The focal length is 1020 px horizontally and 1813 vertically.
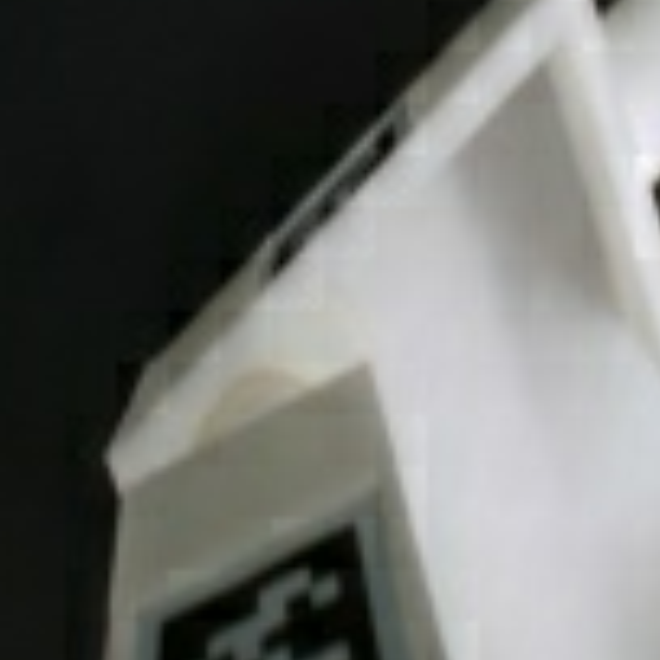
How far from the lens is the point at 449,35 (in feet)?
0.512

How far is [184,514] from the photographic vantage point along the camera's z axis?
0.352 feet

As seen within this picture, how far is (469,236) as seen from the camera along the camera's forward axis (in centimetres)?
15.6

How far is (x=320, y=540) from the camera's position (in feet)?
0.318

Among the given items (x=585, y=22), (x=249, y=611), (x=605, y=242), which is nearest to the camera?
(x=249, y=611)

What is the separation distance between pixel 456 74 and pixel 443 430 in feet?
0.122

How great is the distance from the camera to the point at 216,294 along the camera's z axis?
162 mm

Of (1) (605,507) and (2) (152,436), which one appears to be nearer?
(2) (152,436)

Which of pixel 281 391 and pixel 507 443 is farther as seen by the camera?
pixel 507 443

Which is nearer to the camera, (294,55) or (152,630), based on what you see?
(152,630)

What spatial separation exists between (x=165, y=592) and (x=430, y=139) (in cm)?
4.9

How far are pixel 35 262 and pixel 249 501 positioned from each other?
0.070m

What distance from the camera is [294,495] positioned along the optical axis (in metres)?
0.103

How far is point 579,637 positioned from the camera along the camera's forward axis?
163 mm

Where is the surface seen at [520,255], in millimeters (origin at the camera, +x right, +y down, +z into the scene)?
(29, -6, 156)

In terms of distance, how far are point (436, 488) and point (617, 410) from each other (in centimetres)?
2.8

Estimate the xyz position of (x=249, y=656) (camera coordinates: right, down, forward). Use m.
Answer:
(-0.007, 0.016, 0.088)

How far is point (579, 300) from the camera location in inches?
6.17

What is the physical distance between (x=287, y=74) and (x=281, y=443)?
0.055m

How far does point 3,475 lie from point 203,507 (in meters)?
0.071

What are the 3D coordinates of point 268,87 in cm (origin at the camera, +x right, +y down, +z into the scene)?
(-0.9, -2.1, 15.7)

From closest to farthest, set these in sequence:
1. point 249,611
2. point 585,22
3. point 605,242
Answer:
point 249,611, point 585,22, point 605,242

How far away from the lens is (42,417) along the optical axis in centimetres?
16.4
